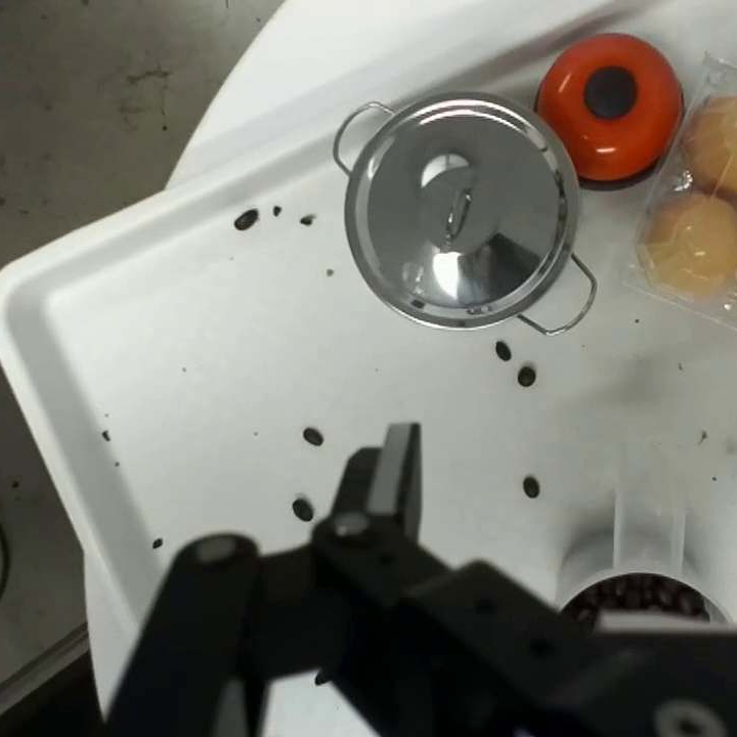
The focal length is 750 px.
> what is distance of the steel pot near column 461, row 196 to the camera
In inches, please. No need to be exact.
About 12 inches.
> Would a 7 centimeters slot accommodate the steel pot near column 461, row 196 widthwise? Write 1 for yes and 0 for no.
0
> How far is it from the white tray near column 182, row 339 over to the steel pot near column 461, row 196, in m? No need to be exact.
Around 0.19 meters, point to point.
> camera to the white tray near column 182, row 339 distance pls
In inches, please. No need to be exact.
Close to 16 inches.
